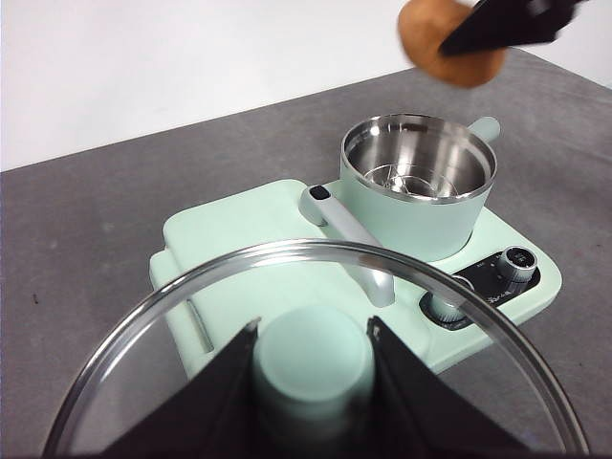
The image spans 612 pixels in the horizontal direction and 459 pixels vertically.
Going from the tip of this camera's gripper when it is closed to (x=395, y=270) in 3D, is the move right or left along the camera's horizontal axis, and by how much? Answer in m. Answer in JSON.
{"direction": "right", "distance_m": 0.034}

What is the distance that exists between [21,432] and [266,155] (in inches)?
18.34

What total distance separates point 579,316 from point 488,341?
0.489 ft

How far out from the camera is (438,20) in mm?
299

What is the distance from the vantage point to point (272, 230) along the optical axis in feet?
1.433

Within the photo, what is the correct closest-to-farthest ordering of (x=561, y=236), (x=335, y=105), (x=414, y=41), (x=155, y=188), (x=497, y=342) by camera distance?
(x=497, y=342) → (x=414, y=41) → (x=561, y=236) → (x=155, y=188) → (x=335, y=105)

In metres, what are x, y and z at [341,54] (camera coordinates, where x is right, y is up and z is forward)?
(0.054, 0.335, 0.827)

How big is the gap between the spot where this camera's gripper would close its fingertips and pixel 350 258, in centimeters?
7.1

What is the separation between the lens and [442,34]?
11.93 inches

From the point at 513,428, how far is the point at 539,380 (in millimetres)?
297

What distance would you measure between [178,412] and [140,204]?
56.7 centimetres

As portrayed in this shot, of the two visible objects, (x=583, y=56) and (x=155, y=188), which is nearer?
(x=155, y=188)

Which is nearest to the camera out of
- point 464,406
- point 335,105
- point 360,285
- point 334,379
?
point 464,406

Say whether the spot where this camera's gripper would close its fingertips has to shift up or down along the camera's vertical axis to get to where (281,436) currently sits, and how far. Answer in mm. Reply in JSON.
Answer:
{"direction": "down", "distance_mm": 19}

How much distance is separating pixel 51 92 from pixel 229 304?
17.97 inches

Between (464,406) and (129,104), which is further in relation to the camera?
(129,104)

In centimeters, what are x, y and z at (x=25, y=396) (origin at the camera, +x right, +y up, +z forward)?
(-26.4, -15.3, 39.8)

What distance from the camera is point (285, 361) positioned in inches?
4.12

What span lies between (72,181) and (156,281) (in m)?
0.324

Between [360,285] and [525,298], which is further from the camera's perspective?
[525,298]

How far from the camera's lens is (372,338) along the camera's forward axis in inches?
4.15

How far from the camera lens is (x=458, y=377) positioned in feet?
1.384

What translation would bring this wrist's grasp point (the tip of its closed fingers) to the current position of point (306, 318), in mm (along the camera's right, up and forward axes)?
(-3, 6, -8)

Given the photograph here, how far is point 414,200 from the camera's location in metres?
0.398

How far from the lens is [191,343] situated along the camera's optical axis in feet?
1.180

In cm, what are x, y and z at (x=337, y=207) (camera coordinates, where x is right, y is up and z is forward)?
(2.2, 2.1, 40.8)

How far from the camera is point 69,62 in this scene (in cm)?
59.7
